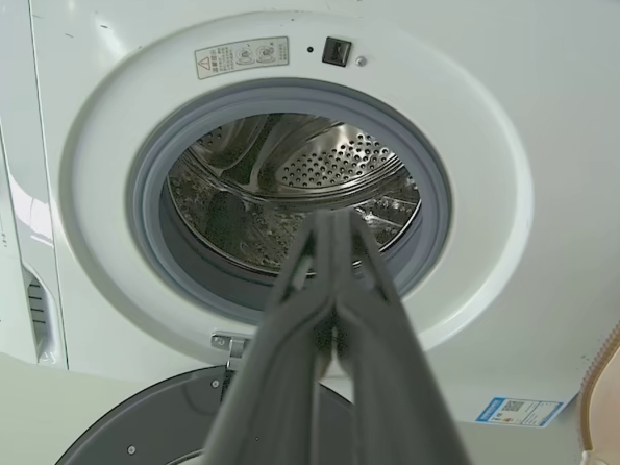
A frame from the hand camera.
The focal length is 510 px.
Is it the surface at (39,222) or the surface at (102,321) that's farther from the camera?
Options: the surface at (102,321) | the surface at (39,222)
the surface at (102,321)
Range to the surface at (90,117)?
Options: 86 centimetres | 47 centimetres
47 centimetres
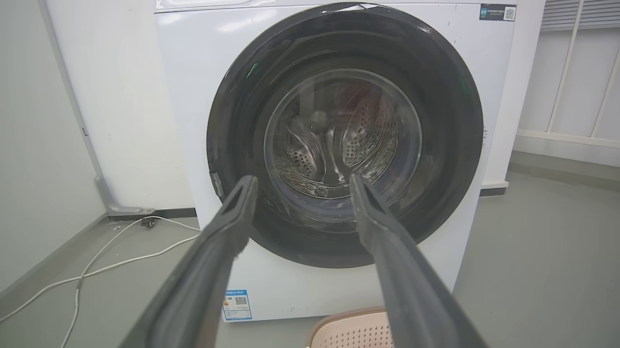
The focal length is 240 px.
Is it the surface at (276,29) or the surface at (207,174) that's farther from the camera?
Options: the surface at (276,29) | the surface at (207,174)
the surface at (207,174)
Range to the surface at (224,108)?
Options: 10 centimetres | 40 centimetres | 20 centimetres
40 centimetres
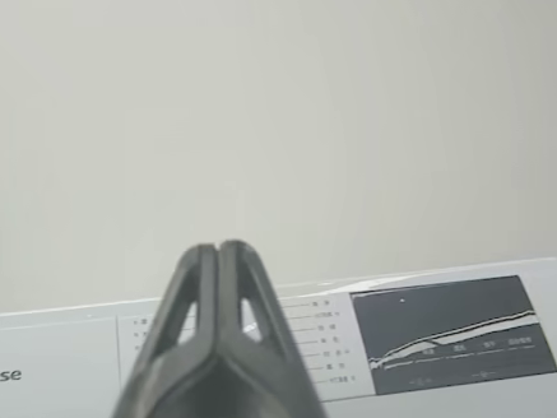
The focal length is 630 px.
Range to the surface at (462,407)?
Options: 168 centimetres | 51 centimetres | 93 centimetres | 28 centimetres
51 centimetres
